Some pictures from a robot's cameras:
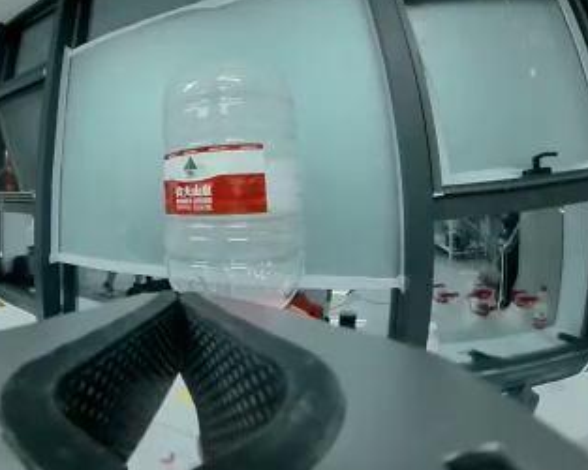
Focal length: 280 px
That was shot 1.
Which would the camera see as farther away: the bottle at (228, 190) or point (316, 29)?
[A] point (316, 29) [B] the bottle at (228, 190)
[A]
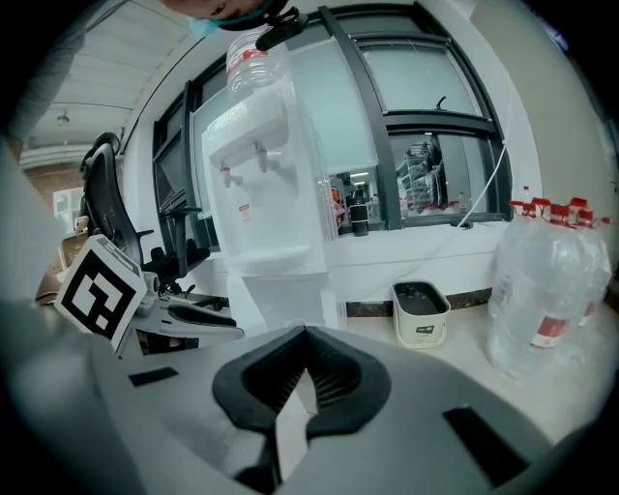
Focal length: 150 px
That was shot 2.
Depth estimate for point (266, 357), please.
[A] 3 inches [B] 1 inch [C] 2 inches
[A]
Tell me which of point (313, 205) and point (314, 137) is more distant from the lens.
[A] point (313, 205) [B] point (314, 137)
[B]
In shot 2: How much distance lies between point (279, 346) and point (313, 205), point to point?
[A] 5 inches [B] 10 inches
[B]
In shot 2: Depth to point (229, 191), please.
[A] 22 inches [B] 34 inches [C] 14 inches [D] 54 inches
[C]
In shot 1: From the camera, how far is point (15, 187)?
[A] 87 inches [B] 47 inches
[B]
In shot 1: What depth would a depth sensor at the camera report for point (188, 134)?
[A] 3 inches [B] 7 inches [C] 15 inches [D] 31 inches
[C]
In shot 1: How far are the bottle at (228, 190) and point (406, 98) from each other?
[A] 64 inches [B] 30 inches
[B]
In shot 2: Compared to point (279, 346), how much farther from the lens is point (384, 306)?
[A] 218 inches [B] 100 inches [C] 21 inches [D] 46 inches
[C]
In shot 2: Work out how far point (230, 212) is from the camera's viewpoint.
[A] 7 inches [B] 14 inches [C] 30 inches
[B]
